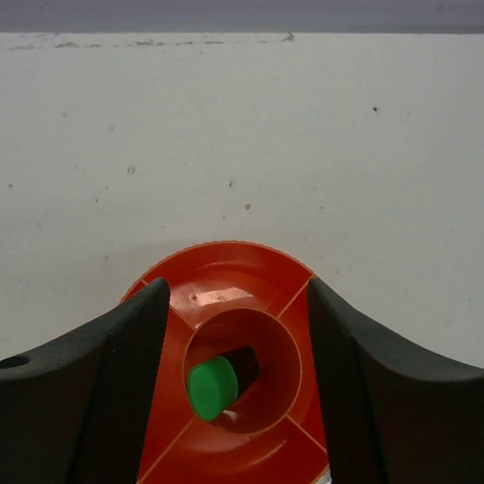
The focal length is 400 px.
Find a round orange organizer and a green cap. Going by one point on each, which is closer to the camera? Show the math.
Round orange organizer: pixel (239, 291), depth ≈ 24.4 cm
Green cap: pixel (212, 379), depth ≈ 18.2 cm
Compare the depths: 18.2 < 24.4
Answer: green cap
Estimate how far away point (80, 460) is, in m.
0.07
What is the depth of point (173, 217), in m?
0.34
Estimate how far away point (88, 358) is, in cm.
8.1
